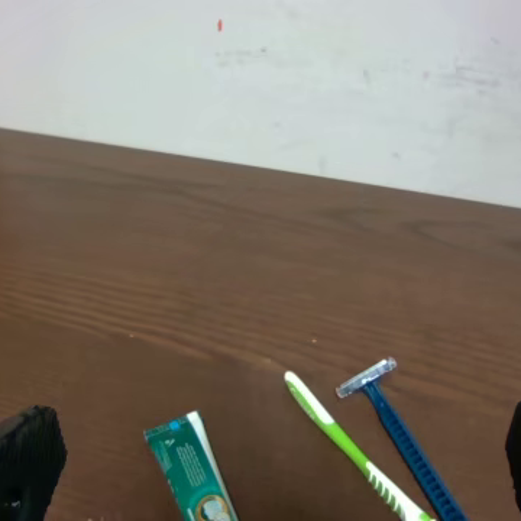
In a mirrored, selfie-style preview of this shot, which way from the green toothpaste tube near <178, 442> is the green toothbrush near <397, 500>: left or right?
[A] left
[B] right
[A]
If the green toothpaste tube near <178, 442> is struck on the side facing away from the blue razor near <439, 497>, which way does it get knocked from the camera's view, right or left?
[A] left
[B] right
[B]
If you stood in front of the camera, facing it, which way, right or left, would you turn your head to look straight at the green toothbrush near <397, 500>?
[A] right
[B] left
[B]
